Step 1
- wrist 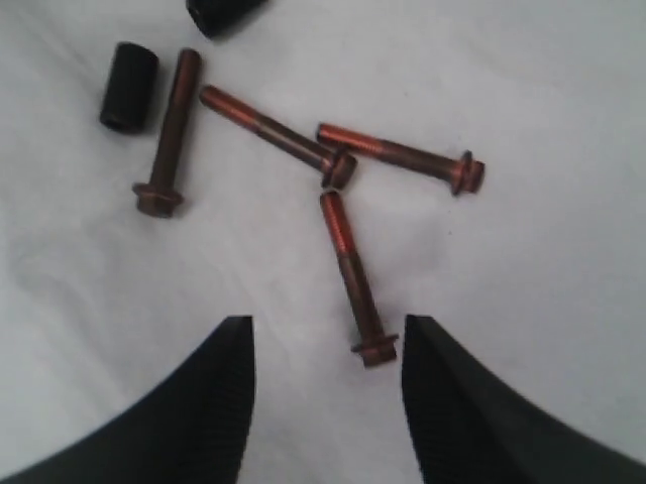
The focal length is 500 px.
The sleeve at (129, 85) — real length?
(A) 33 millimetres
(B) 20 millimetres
A
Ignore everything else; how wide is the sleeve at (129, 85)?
17 millimetres.
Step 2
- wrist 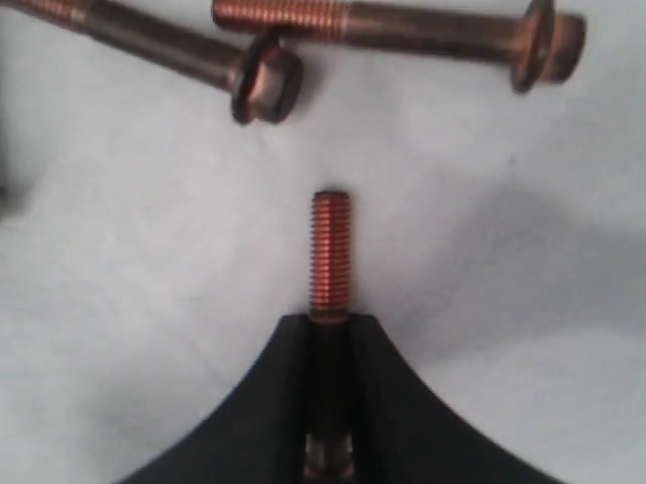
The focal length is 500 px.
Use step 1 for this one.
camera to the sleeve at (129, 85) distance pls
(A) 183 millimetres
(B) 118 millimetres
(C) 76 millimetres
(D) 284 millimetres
A
